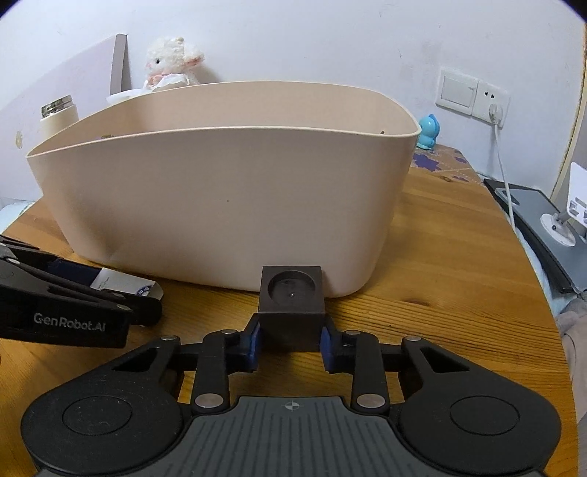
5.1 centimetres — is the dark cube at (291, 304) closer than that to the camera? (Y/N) N
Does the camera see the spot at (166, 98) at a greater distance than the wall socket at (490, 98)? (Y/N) N
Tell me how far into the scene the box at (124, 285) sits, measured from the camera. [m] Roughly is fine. 0.16 metres
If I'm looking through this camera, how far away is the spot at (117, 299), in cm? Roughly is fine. 12 centimetres
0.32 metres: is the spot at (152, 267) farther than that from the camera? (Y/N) N
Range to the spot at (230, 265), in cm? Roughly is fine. 16 centimetres
